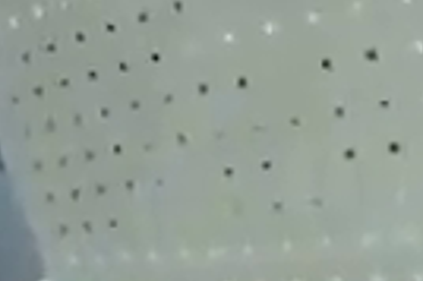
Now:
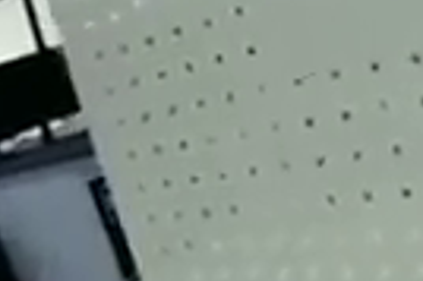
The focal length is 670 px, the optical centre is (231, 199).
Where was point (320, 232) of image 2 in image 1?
[222, 206]
